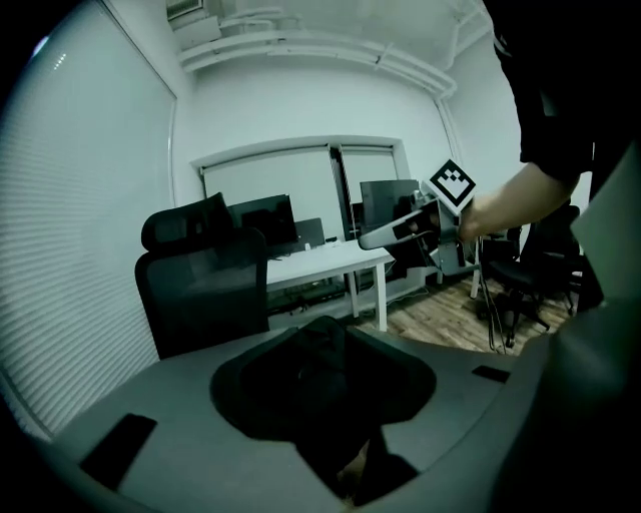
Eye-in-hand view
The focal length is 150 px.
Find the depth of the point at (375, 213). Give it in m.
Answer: About 1.29 m.
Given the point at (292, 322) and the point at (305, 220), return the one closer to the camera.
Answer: The point at (305, 220).
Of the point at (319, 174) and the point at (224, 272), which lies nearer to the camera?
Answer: The point at (224, 272).
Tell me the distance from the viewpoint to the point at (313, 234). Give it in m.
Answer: About 1.35 m.
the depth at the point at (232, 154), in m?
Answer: About 1.21 m.
